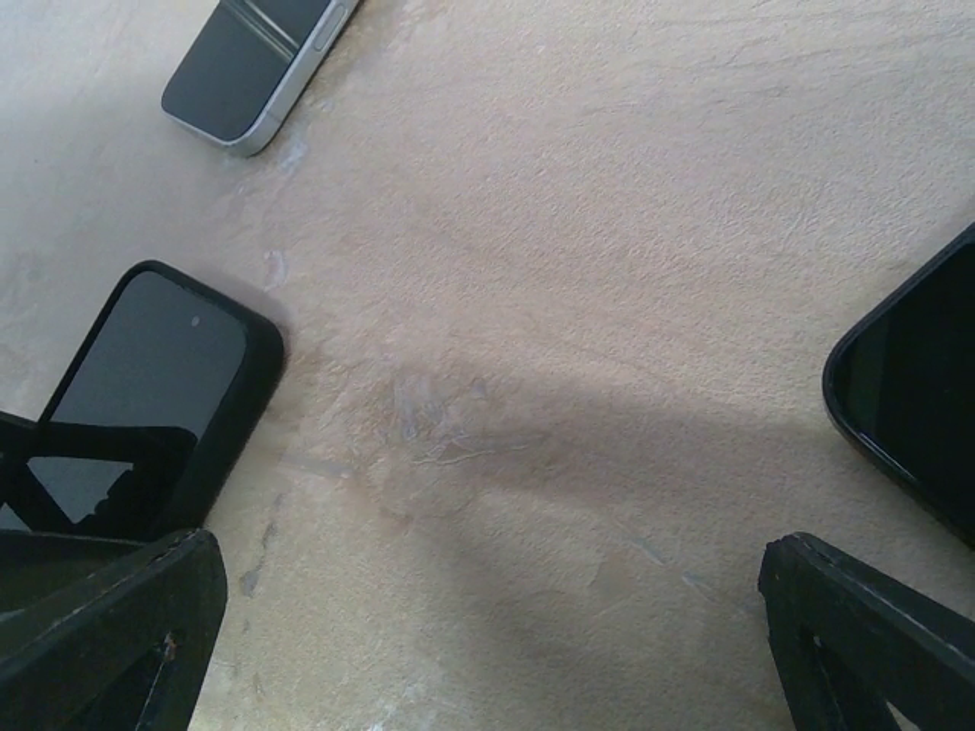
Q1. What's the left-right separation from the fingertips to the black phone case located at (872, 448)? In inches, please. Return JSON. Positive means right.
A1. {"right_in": 2.3}

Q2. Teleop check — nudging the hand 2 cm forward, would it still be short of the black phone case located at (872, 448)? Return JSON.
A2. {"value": false}

